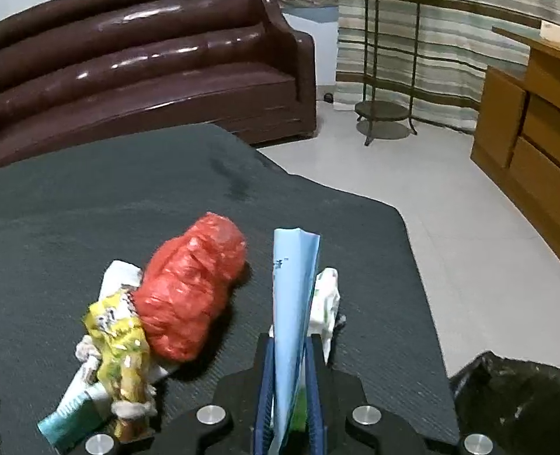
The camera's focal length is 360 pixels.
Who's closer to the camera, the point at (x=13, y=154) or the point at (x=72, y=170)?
point at (x=72, y=170)
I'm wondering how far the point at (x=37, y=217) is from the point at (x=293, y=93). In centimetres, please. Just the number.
145.0
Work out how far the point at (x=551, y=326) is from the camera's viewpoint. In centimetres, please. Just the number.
78.2
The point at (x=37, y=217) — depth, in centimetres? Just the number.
29.9
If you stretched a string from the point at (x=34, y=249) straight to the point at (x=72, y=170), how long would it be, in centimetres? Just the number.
16.8
